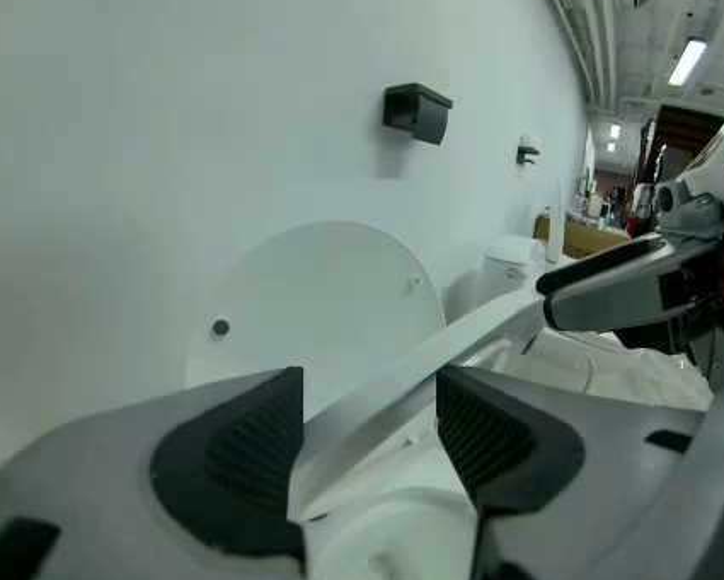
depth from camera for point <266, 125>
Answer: 40.3 centimeters
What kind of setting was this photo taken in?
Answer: It is a large indoor workspace with a white wall, exposed ceiling pipes and strip lights.
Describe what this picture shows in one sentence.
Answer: A robot gripper is at a white toilet seat beside a white wall with a dark paper holder on it, while another robot arm reaches in from the right.
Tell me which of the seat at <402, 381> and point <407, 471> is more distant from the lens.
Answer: Point <407, 471>
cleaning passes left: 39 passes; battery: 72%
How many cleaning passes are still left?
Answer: 39 passes
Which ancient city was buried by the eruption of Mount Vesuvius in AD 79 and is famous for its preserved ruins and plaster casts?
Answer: The city was Pompeii.
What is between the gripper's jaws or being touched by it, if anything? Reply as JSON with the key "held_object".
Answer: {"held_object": "white toilet seat"}
